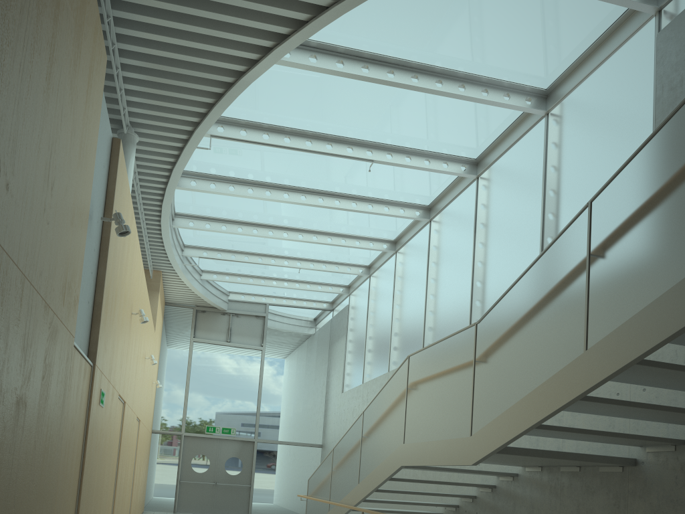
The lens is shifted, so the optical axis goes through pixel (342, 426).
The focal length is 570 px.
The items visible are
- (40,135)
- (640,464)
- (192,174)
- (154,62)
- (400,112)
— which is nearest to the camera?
(40,135)

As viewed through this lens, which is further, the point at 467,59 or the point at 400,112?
the point at 400,112

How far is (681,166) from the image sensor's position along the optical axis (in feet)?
9.78

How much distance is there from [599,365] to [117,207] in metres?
4.41

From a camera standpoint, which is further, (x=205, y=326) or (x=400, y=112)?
(x=205, y=326)

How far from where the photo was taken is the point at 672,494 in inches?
185

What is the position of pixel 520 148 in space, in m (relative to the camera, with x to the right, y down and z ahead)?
(2.37, -3.70, 7.55)

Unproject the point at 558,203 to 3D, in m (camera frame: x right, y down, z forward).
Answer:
(2.52, -2.61, 6.64)

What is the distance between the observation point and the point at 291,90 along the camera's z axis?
696 centimetres

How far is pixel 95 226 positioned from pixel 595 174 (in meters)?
5.03

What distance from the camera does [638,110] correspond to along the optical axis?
18.1 ft

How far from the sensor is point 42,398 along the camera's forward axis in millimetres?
3195

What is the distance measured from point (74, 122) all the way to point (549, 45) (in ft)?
17.4

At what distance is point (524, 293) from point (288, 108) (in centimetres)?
480

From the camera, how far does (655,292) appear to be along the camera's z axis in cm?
308

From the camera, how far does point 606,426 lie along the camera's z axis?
18.0ft

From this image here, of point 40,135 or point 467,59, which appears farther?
point 467,59

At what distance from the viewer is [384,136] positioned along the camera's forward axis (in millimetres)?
7952

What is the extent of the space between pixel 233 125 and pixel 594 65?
4469 millimetres

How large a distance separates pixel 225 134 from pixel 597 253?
19.3 ft

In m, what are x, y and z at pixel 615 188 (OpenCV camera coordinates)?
(1.66, -1.45, 3.45)

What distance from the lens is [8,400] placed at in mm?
2582

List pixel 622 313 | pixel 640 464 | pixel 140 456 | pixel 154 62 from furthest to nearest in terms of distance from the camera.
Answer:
pixel 140 456 > pixel 154 62 > pixel 640 464 > pixel 622 313
